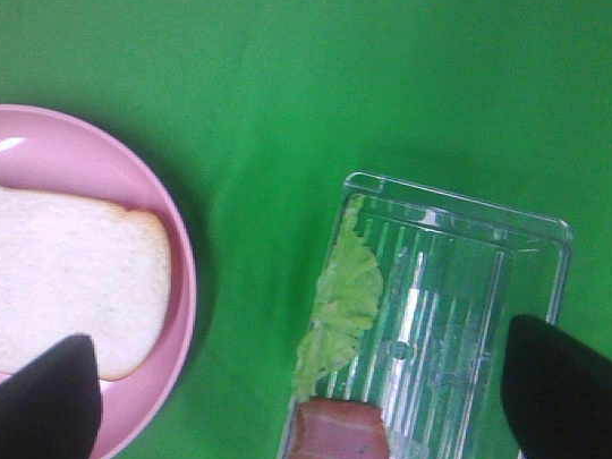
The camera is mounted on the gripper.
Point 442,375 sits 0.36 metres from the camera.
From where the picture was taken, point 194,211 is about 0.34 metres away.
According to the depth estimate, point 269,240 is 0.35 metres from the camera.
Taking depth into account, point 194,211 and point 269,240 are 0.05 metres apart.
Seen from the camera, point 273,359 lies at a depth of 0.35 metres.
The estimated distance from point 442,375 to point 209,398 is 0.14 metres.
